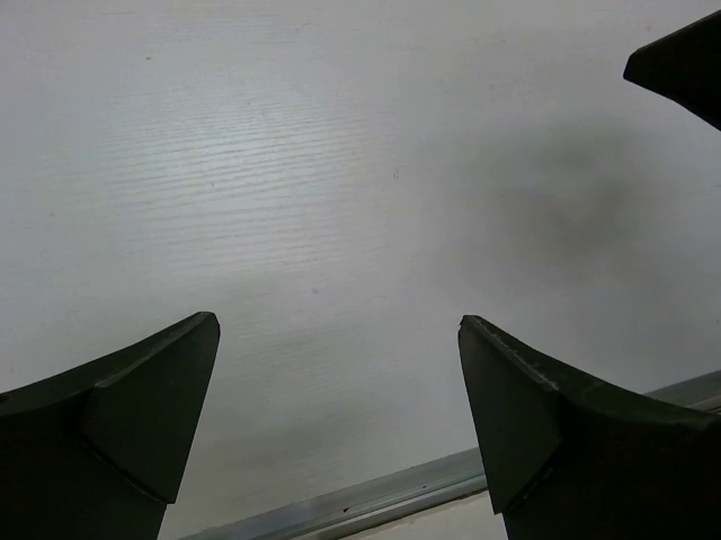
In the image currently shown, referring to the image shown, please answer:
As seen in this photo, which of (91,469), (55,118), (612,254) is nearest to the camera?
(91,469)

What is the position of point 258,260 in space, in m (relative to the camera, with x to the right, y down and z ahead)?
(-0.058, -0.009, 0.277)

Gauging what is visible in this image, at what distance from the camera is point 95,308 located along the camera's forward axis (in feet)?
0.835

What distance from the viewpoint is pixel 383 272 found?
0.974 ft

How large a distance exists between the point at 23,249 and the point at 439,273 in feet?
0.832

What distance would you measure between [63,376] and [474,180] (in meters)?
0.281

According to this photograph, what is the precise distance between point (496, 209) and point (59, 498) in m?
0.300

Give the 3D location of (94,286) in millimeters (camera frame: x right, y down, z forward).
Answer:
(-149, 7, 254)

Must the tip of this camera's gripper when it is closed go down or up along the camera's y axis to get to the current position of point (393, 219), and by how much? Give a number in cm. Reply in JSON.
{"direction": "up", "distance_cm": 5.3}

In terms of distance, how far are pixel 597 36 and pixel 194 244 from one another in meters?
0.339

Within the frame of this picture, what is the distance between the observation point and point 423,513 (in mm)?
300

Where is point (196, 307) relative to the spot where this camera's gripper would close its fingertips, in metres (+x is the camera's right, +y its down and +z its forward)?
(-0.089, 0.004, 0.119)

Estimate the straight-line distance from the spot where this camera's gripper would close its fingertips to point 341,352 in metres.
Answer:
0.145

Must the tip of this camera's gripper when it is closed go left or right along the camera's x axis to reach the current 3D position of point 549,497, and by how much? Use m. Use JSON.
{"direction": "right", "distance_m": 0.042}

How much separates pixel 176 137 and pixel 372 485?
0.255 metres

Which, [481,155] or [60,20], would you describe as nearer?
[60,20]

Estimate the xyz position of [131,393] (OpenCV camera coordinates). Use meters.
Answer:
(-0.047, 0.025, 0.094)

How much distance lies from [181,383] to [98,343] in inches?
6.62

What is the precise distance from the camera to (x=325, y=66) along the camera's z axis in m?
0.287

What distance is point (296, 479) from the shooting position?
11.12 inches

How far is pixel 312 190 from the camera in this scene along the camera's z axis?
28.5 centimetres

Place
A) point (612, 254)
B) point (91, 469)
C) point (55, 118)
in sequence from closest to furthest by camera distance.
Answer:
point (91, 469)
point (55, 118)
point (612, 254)

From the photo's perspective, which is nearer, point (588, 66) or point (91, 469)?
point (91, 469)

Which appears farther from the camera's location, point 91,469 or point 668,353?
point 668,353

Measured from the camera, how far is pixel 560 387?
8.5 cm

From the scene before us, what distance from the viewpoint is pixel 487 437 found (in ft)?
0.392

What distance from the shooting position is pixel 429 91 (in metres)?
0.305
